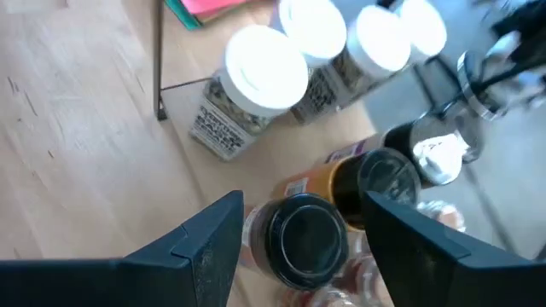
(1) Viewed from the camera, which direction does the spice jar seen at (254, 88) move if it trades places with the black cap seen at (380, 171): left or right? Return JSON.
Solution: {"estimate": "right"}
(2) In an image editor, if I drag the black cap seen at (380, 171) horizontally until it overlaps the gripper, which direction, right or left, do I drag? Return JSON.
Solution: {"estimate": "left"}
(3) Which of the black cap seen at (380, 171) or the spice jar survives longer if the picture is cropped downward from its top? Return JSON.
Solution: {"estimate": "the black cap"}
